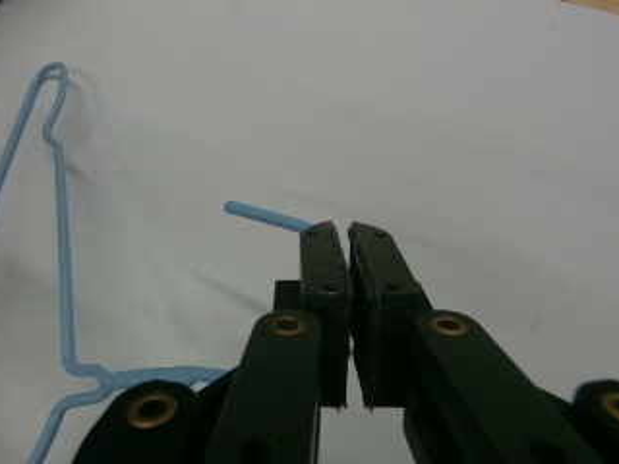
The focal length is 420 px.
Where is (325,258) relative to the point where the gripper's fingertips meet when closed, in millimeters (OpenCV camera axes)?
(-4, -1, -23)

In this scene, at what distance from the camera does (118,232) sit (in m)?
0.208

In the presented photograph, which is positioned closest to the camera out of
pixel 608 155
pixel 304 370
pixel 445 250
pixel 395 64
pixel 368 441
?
pixel 304 370

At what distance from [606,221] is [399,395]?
0.175m

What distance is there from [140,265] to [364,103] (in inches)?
5.89

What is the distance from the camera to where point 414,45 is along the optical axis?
26.1cm

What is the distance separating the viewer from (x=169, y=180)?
22.2 cm

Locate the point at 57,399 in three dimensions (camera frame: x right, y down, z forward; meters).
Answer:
(-0.105, 0.070, 0.173)

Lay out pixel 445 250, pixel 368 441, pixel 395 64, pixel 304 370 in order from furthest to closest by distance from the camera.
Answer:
pixel 395 64, pixel 445 250, pixel 368 441, pixel 304 370

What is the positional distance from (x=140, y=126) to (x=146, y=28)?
3.51 inches

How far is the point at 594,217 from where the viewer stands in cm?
20.0

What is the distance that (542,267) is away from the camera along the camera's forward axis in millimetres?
189

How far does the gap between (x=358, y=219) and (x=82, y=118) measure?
0.175 metres

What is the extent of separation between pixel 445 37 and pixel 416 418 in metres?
0.254

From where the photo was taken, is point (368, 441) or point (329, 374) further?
point (368, 441)

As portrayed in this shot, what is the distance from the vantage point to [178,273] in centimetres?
19.7

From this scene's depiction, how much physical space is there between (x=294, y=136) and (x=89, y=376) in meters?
0.153

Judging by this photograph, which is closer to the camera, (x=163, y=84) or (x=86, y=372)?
(x=86, y=372)

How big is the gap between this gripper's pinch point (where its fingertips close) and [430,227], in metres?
0.102

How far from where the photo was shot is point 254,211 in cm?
21.0

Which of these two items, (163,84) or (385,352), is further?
(163,84)

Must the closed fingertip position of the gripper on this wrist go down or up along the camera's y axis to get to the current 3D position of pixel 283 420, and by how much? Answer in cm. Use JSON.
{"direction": "down", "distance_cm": 1.7}

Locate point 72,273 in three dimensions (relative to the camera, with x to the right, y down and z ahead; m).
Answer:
(-0.114, 0.020, 0.199)

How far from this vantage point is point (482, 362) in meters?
0.062

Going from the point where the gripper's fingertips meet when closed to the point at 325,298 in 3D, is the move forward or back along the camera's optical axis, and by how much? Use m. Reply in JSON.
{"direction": "back", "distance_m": 0.035}

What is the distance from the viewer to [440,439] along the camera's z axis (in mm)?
64

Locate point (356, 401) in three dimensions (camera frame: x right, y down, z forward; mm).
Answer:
(19, 67, 167)
